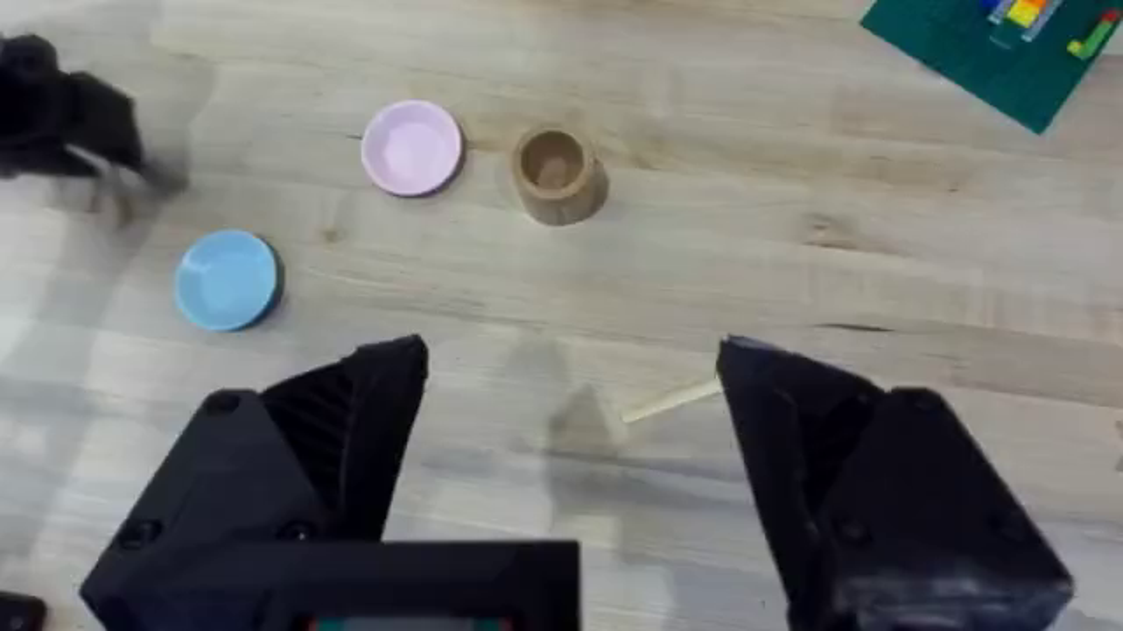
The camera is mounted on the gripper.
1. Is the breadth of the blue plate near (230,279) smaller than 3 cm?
no
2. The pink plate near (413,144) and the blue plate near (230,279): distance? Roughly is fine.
~18 cm
